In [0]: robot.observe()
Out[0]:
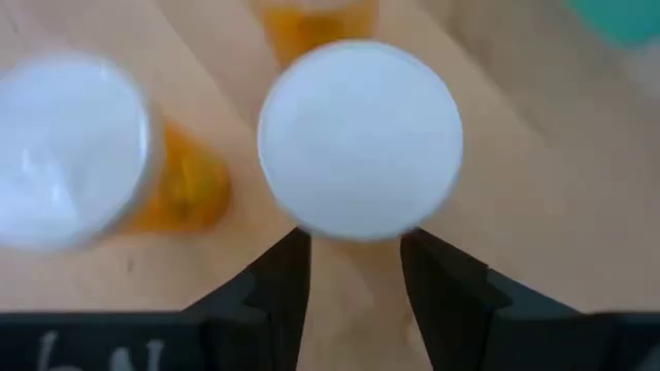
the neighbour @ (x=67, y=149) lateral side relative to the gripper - left
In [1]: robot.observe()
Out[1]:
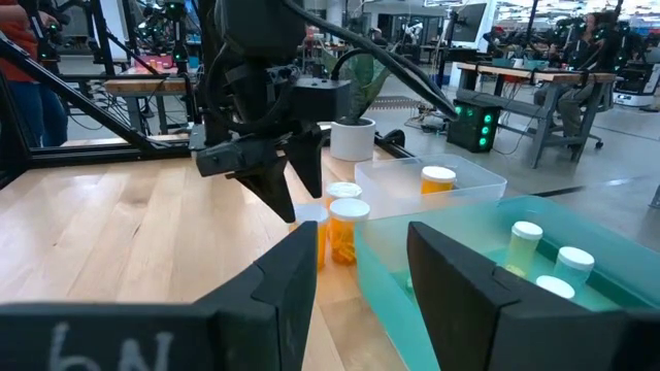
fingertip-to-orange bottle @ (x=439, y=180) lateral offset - right 144 mm
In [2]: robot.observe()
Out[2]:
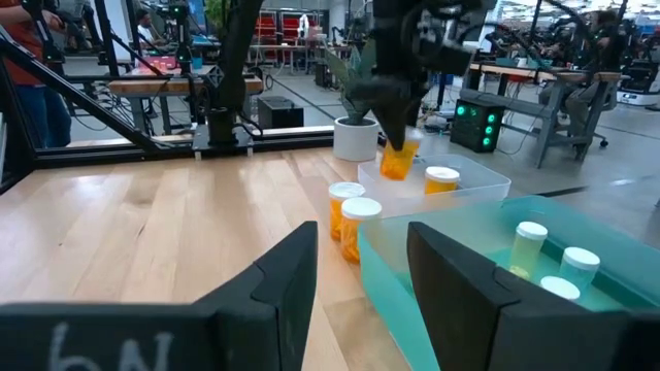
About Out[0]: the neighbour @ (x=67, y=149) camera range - 74 mm
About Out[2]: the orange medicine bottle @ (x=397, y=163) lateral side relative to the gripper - right
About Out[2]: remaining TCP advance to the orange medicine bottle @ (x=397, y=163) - 329 mm
